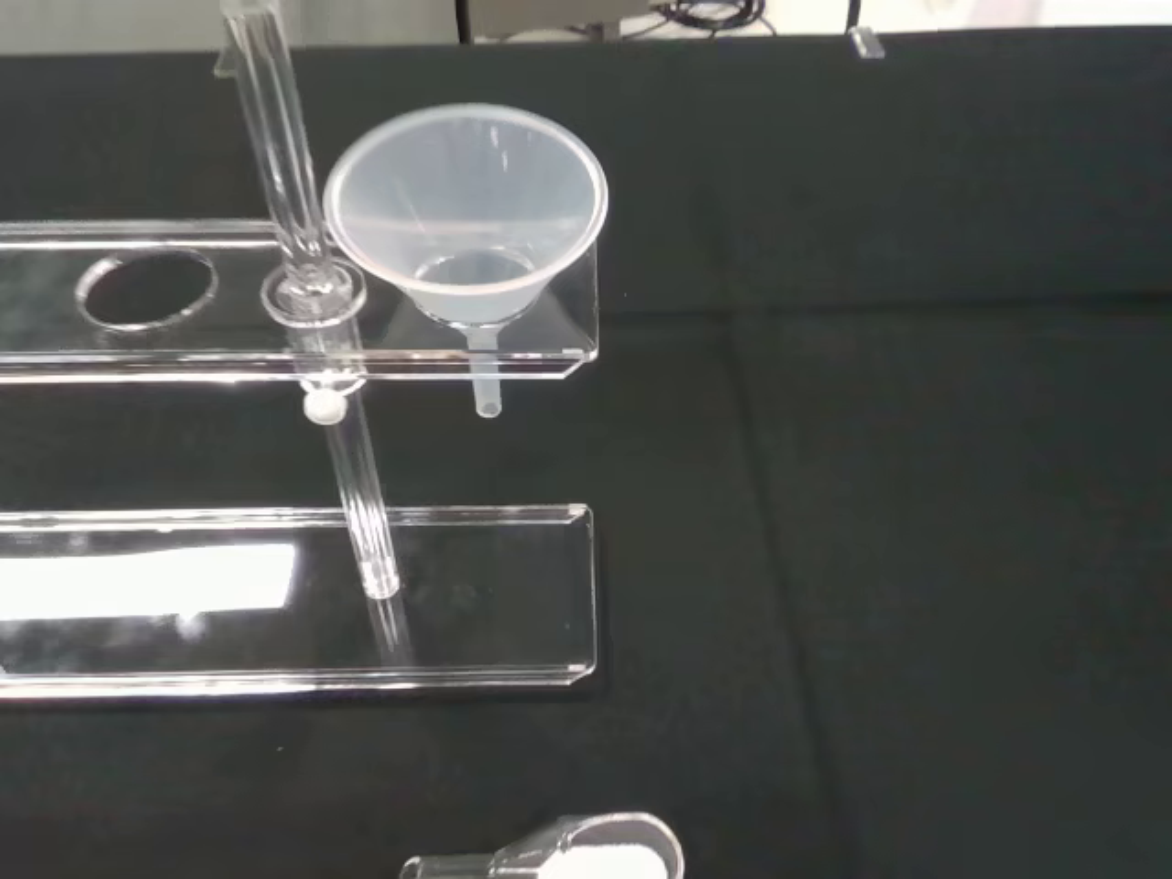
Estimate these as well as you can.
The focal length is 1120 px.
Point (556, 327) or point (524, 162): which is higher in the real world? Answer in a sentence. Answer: Point (524, 162) is higher.
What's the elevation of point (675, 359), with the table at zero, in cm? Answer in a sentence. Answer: Its height is 0.0 centimetres.
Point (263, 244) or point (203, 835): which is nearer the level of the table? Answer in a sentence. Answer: It's point (203, 835).
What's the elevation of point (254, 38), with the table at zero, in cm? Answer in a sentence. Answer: Its height is 27.6 centimetres.
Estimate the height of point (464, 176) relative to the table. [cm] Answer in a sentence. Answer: Its height is 21.0 centimetres.
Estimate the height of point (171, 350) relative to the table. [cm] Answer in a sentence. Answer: It's 18.0 centimetres up.
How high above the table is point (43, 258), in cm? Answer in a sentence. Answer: Its height is 18.0 centimetres.
